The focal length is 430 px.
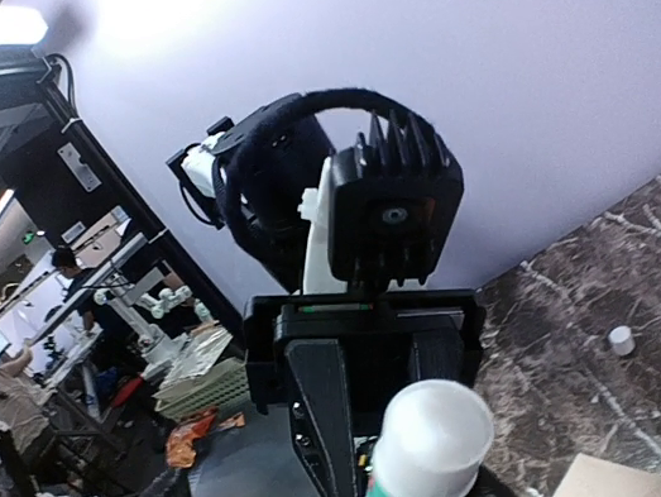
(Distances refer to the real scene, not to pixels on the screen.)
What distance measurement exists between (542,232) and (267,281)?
478mm

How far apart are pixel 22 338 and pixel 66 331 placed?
0.403 m

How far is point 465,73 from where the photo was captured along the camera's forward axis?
58.6 cm

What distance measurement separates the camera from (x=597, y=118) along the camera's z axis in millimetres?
592

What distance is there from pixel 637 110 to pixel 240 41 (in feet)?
2.129

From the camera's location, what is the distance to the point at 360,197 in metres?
0.114

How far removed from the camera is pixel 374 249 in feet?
0.429

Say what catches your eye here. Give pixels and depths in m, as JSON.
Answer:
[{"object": "small white round cap", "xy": [619, 339], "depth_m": 0.379}]

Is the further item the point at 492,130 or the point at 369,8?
the point at 492,130

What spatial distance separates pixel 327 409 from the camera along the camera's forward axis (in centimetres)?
13.7

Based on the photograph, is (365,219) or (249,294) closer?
(365,219)

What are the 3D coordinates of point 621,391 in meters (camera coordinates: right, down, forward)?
(0.292, 0.139, 0.350)

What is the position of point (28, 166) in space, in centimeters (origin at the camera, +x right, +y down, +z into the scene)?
(-58.7, -16.7, 69.4)

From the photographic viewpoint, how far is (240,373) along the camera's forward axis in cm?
78.6

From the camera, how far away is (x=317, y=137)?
212mm

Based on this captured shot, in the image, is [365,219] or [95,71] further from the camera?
[95,71]

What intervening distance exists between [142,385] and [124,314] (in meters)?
1.920

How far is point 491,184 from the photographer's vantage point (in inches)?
25.51
